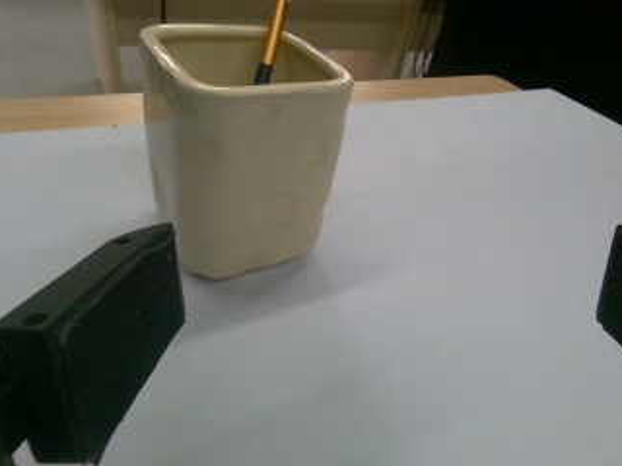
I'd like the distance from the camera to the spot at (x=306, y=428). 0.178 metres
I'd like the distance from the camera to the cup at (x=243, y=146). 0.176 metres
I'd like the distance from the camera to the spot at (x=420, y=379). 0.202 metres
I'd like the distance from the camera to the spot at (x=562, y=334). 0.237 metres
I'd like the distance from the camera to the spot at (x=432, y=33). 1.799 metres
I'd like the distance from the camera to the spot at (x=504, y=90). 0.626 metres
